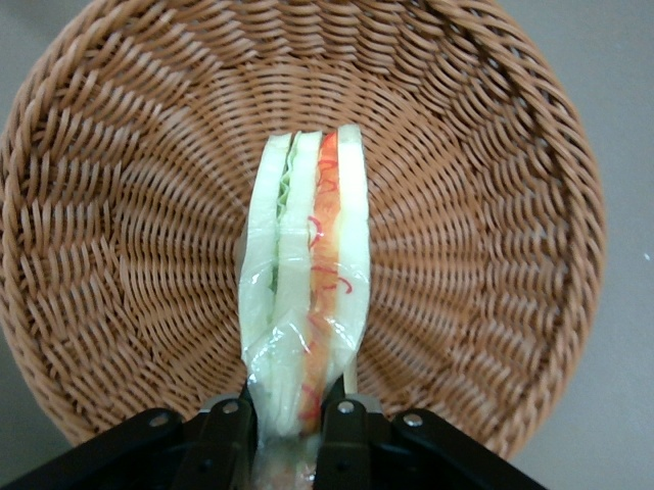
Going by the photo, to move the sandwich to where the basket at 491,204 is, would you go right or left?
Right.
Does the sandwich span more than 0.02 metres in width? Answer yes or no.
Yes.
In comparison to the sandwich, how is the basket at 491,204 placed relative to the camera: farther or closer?
Farther.
With respect to the picture, does the sandwich head down or up to reach the basket at 491,204?
Up.
